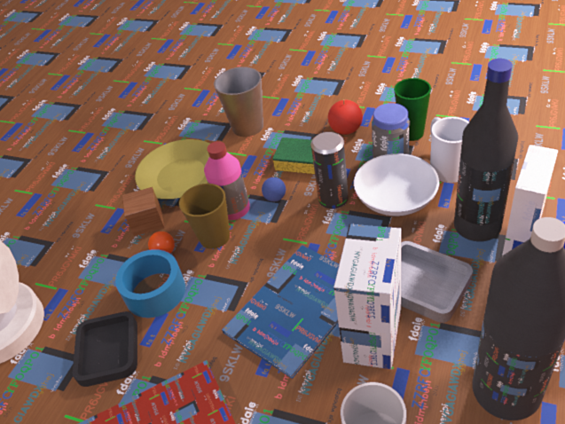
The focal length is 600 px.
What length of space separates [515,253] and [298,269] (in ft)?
1.36

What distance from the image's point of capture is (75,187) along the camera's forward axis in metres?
1.18

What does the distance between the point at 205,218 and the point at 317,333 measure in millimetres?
252

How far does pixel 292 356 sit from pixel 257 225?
27.2 centimetres

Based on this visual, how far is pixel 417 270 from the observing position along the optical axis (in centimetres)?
92.5

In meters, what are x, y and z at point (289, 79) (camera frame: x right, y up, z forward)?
(0.016, 0.293, 1.338)

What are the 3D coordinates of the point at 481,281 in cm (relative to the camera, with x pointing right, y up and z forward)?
(29.9, -10.5, 89.8)

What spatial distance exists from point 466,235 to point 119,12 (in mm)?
1182

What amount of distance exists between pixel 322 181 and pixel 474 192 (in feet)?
0.81

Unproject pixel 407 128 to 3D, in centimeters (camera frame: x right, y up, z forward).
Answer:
(21.7, 14.6, 104.4)

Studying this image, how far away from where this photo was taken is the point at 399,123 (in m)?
1.02

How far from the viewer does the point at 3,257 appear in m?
0.89

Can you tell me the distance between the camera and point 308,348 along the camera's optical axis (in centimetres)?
85.1

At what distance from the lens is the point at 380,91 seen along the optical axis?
4.139 ft

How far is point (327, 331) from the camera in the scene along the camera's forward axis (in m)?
0.86

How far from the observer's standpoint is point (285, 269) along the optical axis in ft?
3.13

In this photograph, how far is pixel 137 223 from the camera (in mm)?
1045

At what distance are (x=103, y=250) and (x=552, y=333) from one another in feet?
2.42
